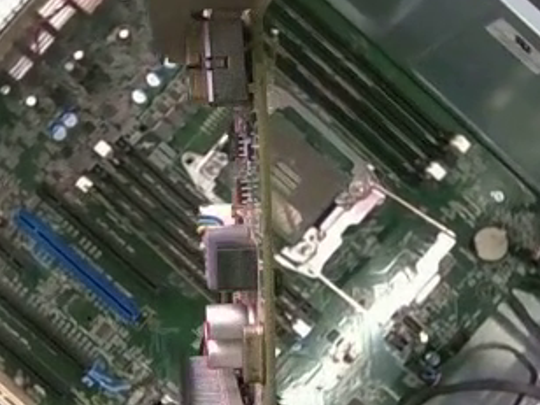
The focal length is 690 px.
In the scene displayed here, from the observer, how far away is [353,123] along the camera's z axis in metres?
0.403

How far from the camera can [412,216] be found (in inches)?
16.02

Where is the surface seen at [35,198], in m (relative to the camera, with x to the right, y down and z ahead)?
(-0.134, -0.002, 0.384)

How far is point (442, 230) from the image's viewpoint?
362mm

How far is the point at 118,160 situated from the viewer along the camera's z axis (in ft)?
1.259

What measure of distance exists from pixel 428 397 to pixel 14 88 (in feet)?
0.955

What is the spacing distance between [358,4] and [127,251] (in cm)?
18.5

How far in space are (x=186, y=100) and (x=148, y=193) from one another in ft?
0.187

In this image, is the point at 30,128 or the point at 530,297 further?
the point at 530,297

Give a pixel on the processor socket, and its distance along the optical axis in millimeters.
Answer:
(332, 193), 401 millimeters

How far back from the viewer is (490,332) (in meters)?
0.419

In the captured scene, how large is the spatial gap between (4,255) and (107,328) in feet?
0.236

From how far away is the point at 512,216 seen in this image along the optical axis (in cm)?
41.6

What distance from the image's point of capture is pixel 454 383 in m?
0.381

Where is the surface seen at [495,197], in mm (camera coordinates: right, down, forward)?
(128, -3, 414)

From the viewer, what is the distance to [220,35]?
0.389ft
